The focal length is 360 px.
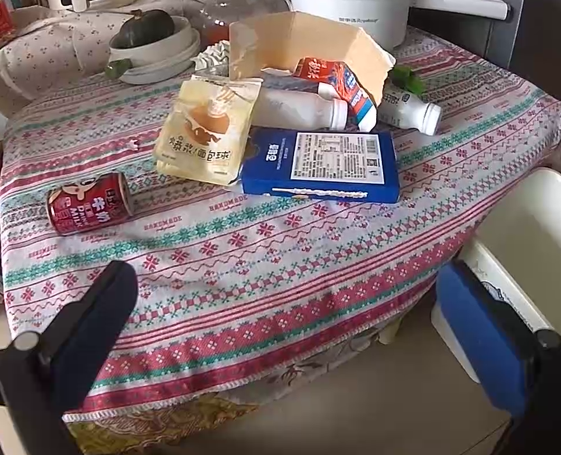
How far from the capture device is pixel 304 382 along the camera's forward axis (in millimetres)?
306

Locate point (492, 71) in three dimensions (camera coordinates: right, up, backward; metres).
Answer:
(0.372, 0.257, -0.499)

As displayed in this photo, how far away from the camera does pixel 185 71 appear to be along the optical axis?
1.809 ft

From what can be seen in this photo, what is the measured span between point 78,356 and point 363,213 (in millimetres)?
303

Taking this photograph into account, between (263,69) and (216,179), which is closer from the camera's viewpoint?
(216,179)

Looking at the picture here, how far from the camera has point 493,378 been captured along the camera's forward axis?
0.074m

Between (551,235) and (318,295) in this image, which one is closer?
(318,295)

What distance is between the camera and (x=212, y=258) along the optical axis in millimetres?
322

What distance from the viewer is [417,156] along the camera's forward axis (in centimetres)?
39.2

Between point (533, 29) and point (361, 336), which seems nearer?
point (361, 336)

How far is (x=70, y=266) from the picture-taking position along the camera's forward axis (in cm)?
30.8

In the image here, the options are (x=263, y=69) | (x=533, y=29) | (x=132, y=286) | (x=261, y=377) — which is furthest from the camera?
(x=533, y=29)

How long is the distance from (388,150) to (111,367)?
1.112ft

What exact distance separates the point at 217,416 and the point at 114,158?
1.076 ft

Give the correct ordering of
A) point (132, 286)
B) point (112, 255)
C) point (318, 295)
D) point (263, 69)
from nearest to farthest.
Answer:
point (132, 286), point (318, 295), point (112, 255), point (263, 69)

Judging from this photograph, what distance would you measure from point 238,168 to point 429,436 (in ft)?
1.612

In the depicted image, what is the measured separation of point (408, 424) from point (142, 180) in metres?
0.519

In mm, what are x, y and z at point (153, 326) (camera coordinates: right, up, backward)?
(-103, -84, -275)

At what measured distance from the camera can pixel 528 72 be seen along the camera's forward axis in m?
0.604

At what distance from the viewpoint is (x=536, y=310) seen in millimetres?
302

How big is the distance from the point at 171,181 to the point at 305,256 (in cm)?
17.8

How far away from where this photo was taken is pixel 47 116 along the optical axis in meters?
0.493

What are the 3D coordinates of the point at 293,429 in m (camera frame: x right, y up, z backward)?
(0.018, -0.315, -0.489)
